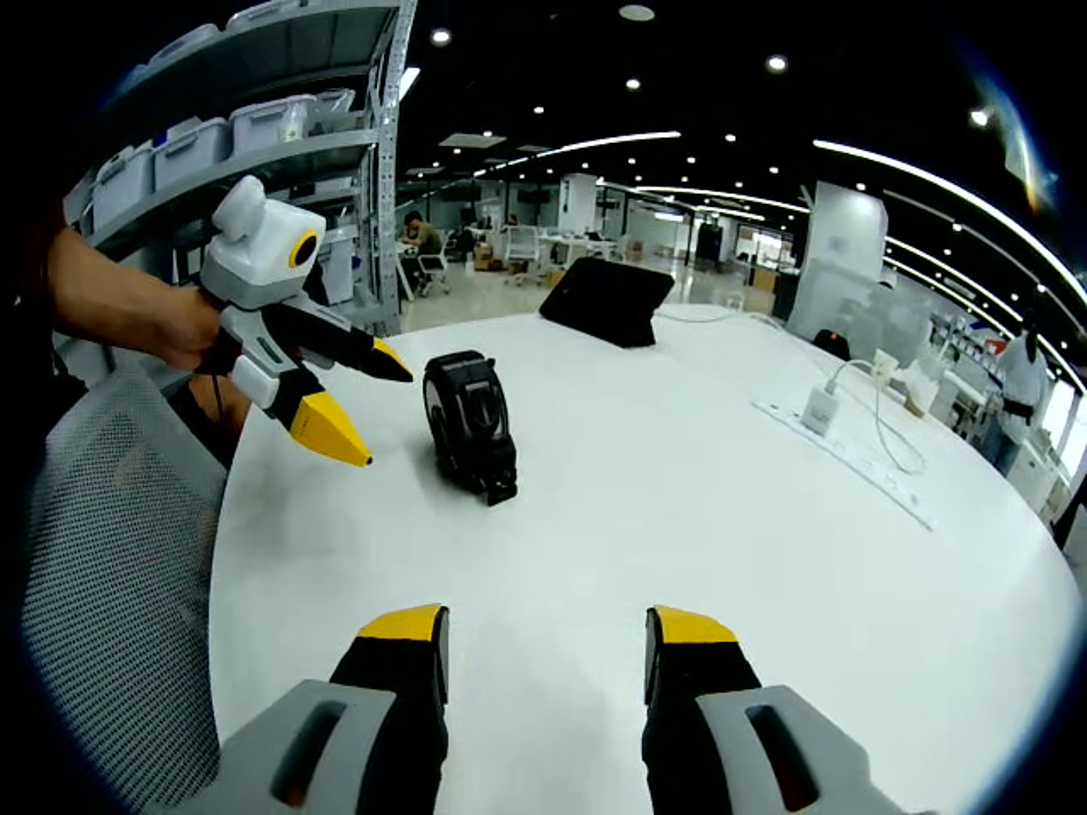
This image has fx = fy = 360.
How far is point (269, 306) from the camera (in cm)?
17.6
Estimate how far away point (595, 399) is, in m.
0.39
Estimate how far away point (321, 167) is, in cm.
79.6
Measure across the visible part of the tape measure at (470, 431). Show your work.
Actual size ≈ 10.2 cm
Edges: (455, 354), (483, 494)
Size in the image = √((483 - 455)² + (494 - 354)²) = 143 px
